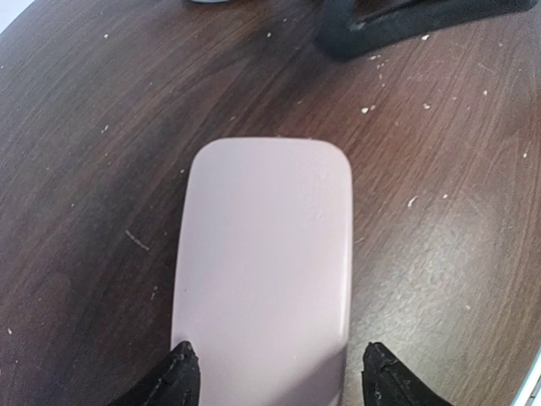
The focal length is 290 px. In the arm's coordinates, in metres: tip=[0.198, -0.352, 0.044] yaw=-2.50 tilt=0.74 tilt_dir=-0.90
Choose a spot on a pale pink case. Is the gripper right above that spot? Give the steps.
Pale pink case: at (264, 279)
Spot straight below the gripper: (280, 359)
Gap right in the image ≈ -0.006 m
Gap up in the image ≈ 0.029 m
Image right, in the arm's axes = (cos(yaw), sin(yaw)) = (cos(-2.50), sin(-2.50)) = (-0.801, -0.598)
Image up, in the arm's axes = (-sin(yaw), cos(yaw)) = (0.598, -0.801)
Move = gap right × image right + gap up × image up = -0.006 × (-0.801, -0.598) + 0.029 × (0.598, -0.801) = (0.022, -0.020) m
New position = tip + move = (0.198, -0.352) + (0.022, -0.020) = (0.220, -0.372) m
Length of the move = √(0.022² + (-0.020)²) = 0.030 m
Lined up (within 0.02 m)? 0.030 ≥ 0.02, so no
